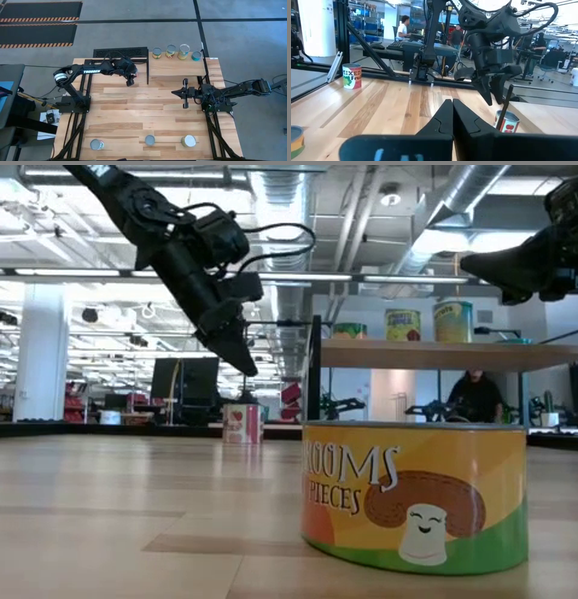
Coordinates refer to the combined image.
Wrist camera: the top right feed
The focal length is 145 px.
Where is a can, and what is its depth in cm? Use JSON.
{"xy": [351, 77], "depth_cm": 55.4}
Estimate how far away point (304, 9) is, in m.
3.101
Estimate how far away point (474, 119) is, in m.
0.071
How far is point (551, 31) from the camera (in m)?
3.977
